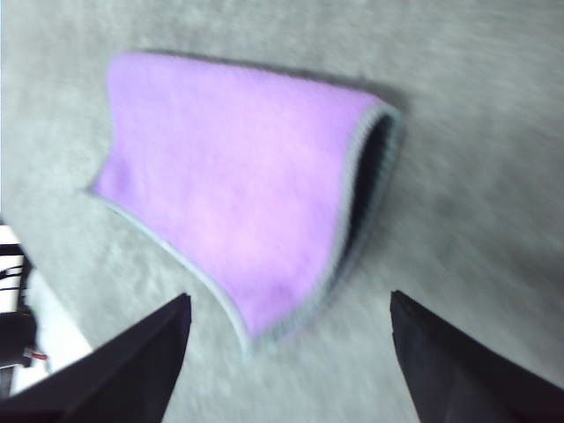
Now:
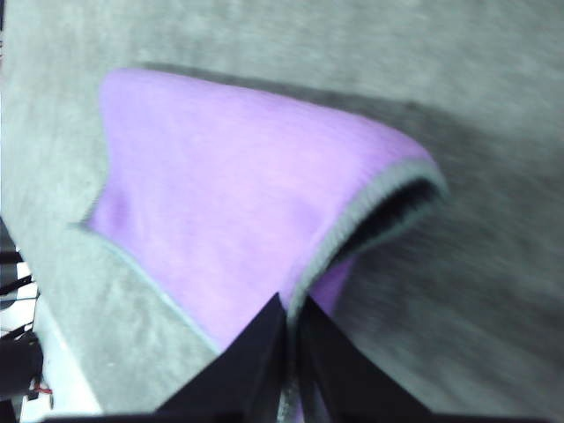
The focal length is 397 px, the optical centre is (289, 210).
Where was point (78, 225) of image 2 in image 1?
[85, 190]
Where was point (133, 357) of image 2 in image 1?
[132, 306]
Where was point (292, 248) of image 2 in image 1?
[273, 189]
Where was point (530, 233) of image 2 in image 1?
[435, 159]
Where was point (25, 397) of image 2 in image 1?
[19, 365]
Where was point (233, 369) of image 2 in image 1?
on the gripper
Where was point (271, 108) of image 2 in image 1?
[258, 80]
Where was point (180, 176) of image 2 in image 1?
[179, 142]
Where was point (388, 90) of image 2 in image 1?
[345, 66]
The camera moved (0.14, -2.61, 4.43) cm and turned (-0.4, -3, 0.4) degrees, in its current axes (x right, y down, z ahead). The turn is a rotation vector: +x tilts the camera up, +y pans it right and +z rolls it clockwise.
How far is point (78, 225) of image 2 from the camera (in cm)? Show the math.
In image 1: (85, 190)
Lens distortion: small
Corrected for the turn = (85, 190) rotated by (0.4, 3, -0.4) degrees = (110, 189)
Parallax in y = 189 - 225 = -36 px
Pixels from centre = 189 - 210 = -21 px
Depth = (focal length × move down - pixels from centre × move ahead) / parallax = (397 × (-2.61) - (-21) × 4.43) / (-36) = (-1036.17 - (-93.03)) / (-36) = -943.14 / (-36) = 26.2 cm
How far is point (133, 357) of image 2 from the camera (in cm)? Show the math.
In image 1: (132, 306)
Lens distortion: small
Corrected for the turn = (132, 306) rotated by (0.4, 3, -0.4) degrees = (156, 302)
Parallax in y = 302 - 357 = -55 px
Pixels from centre = 302 - 210 = 92 px
Depth = (focal length × move down - pixels from centre × move ahead) / parallax = (397 × (-2.61) - 92 × 4.43) / (-55) = (-1036.17 - 407.56) / (-55) = -1443.73 / (-55) = 26.2 cm
